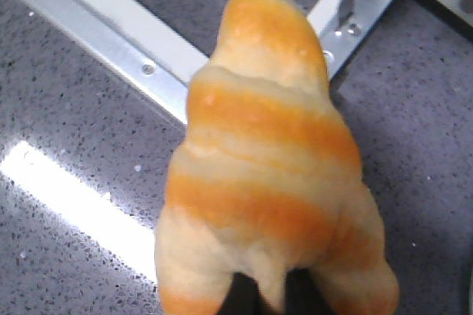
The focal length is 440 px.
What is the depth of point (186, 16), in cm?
28.6
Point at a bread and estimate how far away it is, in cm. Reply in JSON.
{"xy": [268, 198], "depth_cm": 10.9}
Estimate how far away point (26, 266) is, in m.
0.27
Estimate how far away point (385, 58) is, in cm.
29.9
